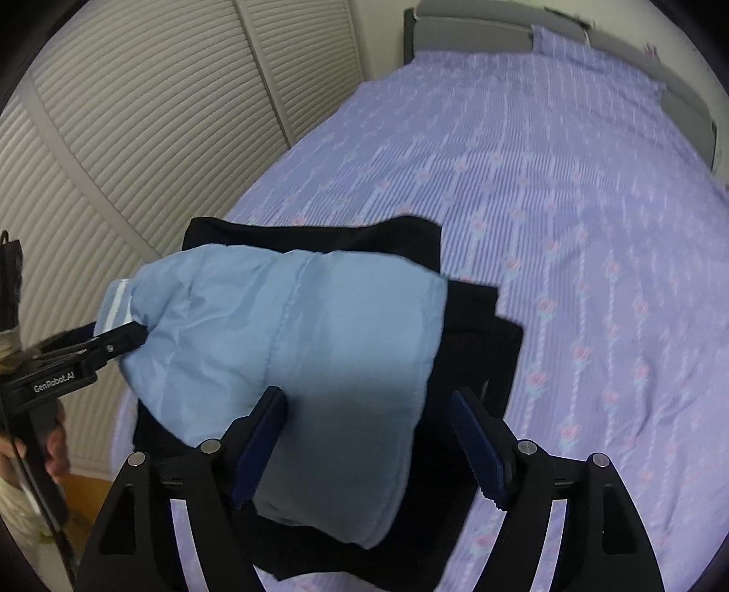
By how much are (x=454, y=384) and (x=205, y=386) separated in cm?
14.2

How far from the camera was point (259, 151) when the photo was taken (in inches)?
42.32

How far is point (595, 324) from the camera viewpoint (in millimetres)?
249

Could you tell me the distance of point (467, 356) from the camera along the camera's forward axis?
172 mm

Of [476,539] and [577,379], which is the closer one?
[476,539]

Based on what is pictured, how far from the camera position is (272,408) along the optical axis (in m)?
0.09

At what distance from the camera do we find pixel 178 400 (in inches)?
4.54

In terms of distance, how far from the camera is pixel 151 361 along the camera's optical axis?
0.13m

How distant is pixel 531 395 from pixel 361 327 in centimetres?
21.5

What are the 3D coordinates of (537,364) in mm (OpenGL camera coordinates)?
(175, -53, -249)

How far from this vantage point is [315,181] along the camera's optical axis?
0.44 m

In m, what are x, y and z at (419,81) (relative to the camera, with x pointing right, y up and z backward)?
(0.165, 0.755, -0.673)

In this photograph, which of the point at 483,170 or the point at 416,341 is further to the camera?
the point at 483,170

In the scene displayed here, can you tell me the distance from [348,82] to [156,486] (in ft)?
6.65

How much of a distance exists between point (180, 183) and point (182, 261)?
38.34 inches

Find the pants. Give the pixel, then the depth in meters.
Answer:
[318, 318], 0.122 meters

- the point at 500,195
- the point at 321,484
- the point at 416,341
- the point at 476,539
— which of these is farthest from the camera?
the point at 500,195

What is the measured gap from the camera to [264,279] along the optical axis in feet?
0.43
